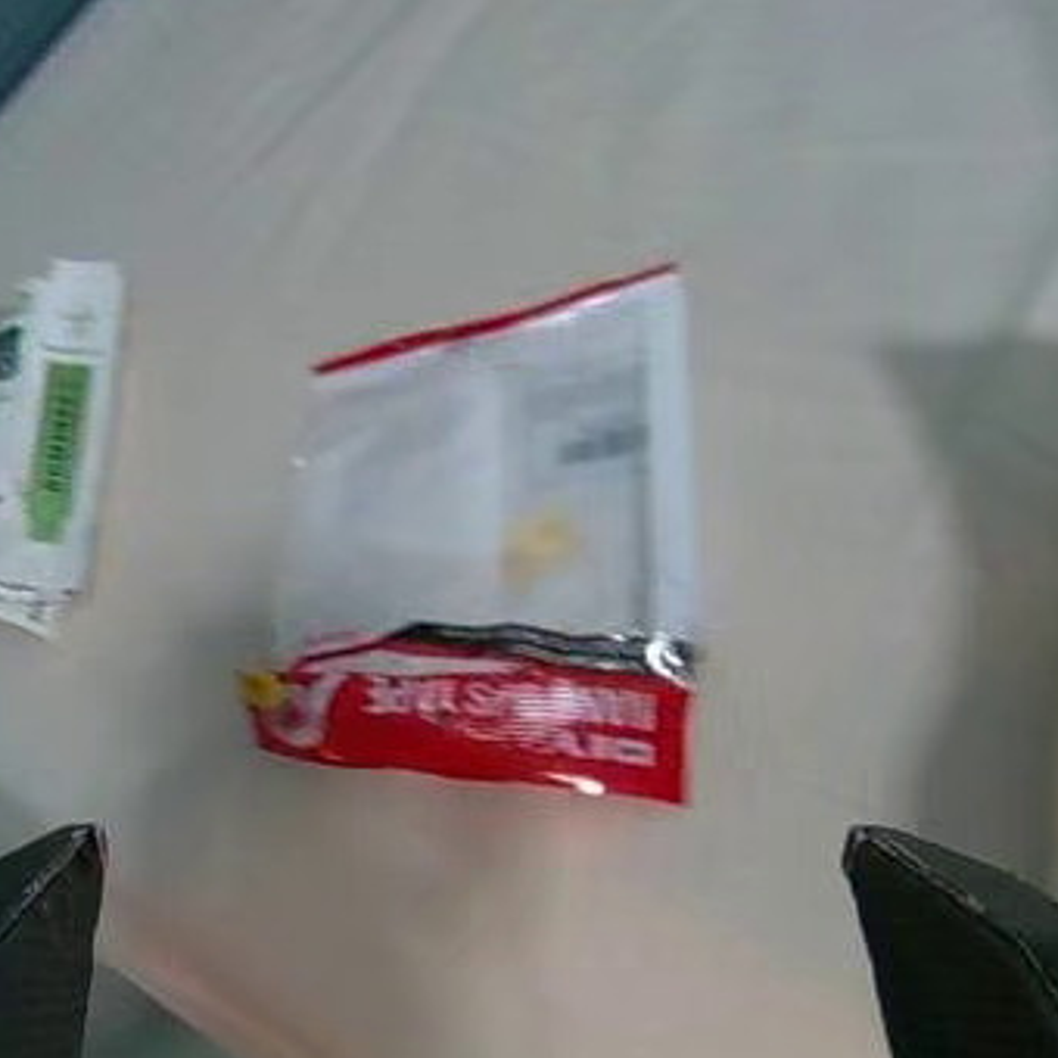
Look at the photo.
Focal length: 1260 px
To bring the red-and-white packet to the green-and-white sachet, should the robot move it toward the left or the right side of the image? left
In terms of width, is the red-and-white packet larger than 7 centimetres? yes
